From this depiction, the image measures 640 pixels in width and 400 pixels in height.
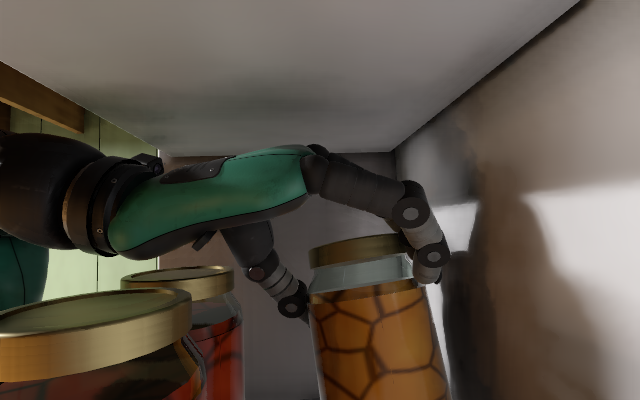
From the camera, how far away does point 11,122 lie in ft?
5.40

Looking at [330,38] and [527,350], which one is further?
[527,350]

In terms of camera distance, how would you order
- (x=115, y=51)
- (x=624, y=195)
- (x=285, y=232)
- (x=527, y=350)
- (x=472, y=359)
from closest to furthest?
1. (x=624, y=195)
2. (x=115, y=51)
3. (x=527, y=350)
4. (x=472, y=359)
5. (x=285, y=232)

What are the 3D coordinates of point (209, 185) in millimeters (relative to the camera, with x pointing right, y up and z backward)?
(-64, 8, -182)

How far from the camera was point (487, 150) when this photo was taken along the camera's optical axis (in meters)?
0.21

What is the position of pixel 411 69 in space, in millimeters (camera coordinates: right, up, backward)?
(54, 76, -185)

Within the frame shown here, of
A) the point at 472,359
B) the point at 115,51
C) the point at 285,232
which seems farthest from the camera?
the point at 285,232

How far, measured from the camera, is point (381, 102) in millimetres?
234

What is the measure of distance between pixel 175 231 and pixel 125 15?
0.369 feet

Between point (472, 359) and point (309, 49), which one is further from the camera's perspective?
point (472, 359)

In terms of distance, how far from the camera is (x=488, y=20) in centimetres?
14.2

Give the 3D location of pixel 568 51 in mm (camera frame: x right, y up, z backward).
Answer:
(115, 69, -147)

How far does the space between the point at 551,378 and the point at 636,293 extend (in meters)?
0.07

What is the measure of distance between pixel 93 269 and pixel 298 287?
1.79 metres

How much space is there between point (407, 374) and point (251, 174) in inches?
5.99

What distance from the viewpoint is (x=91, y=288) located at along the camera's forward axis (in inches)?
63.33

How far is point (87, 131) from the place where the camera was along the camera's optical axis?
1.67 meters

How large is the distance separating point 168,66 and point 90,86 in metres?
0.06

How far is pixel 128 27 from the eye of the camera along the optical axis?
0.450 ft

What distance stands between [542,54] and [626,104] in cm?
5.5

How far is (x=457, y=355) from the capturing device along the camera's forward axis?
26.0cm

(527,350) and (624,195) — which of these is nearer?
(624,195)

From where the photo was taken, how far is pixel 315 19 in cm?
13.7
